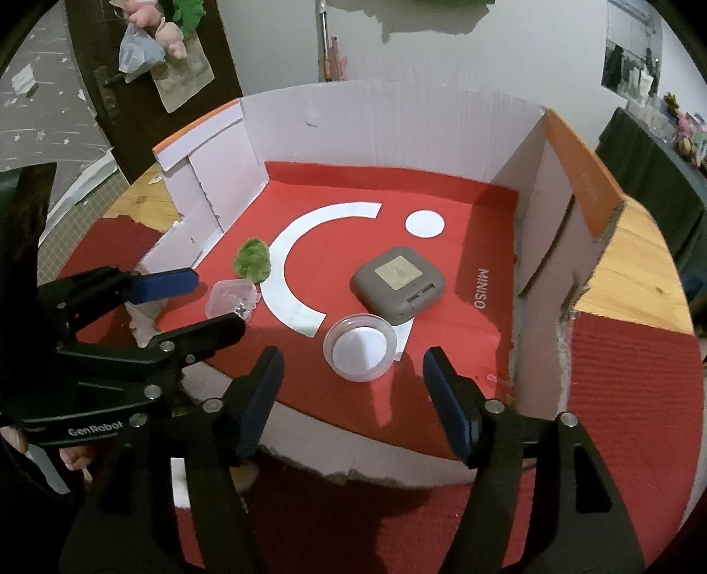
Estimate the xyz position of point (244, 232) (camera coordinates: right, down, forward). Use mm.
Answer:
(-100, -46, 239)

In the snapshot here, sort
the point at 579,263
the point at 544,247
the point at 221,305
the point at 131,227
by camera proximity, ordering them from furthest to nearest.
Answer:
the point at 131,227
the point at 221,305
the point at 544,247
the point at 579,263

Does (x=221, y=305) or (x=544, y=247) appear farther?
(x=221, y=305)

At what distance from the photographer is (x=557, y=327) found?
0.100 m

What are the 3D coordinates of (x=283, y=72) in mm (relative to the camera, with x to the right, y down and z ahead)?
(-343, -1056, 1038)

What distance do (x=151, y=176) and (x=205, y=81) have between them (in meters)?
0.992

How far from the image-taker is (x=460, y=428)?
0.069 metres

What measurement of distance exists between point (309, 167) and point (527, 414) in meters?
0.264

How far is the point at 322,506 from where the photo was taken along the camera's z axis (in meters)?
0.107

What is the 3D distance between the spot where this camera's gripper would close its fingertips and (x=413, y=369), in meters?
0.038

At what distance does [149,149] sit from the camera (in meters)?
0.840

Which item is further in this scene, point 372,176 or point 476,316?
point 372,176

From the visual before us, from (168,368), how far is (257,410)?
0.047 m

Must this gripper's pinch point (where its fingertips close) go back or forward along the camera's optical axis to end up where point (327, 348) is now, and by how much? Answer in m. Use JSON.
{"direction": "forward", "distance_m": 0.021}

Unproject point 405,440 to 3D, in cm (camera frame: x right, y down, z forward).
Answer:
(2.7, 8.0, 11.8)

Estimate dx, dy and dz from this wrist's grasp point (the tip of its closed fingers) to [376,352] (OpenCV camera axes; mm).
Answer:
(13, 3, 20)

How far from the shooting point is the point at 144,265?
0.171 metres

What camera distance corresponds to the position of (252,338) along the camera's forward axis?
16.7cm

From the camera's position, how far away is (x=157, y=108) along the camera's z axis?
78.7 cm

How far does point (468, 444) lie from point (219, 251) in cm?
23.8

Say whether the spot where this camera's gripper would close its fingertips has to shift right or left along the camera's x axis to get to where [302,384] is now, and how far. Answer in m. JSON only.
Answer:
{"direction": "left", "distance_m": 0.029}

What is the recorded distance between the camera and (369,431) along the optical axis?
124mm

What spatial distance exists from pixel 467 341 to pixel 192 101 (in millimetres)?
1479

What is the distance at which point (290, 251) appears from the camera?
215 millimetres

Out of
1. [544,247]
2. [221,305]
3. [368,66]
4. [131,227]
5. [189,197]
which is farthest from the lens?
[368,66]

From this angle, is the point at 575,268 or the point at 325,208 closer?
the point at 575,268

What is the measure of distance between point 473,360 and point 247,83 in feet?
5.458
